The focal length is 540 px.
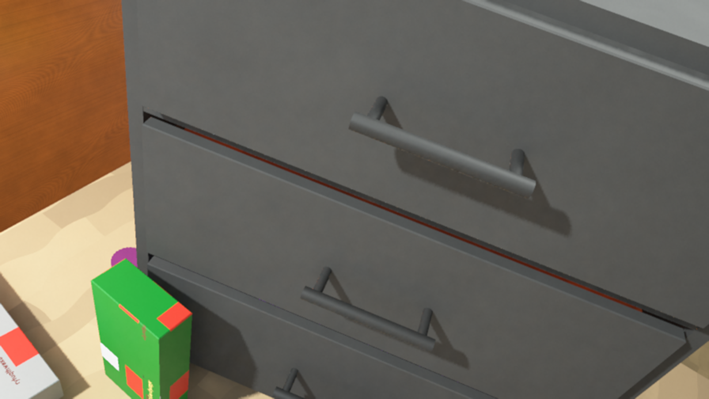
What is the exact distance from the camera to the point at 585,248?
34.9 cm

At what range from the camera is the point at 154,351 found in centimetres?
46.9

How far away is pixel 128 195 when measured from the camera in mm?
781

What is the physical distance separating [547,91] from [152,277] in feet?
1.322

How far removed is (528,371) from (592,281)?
0.384 ft

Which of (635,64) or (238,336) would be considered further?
(238,336)

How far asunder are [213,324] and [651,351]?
1.279 ft

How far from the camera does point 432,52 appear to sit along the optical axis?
299 millimetres

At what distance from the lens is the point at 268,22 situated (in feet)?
1.041

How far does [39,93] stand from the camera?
79.7 centimetres

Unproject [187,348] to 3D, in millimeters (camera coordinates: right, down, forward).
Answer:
(-159, 143, 512)

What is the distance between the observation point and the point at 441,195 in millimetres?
358

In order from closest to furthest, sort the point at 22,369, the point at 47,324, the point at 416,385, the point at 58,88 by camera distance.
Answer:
the point at 416,385, the point at 22,369, the point at 47,324, the point at 58,88

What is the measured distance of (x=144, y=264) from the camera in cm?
53.3

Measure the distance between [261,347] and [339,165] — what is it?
0.851ft

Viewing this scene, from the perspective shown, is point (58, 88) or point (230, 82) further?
point (58, 88)

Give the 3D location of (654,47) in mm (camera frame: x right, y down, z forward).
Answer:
(154, -78, 275)

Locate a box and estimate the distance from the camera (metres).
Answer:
(142,334), 0.467 metres
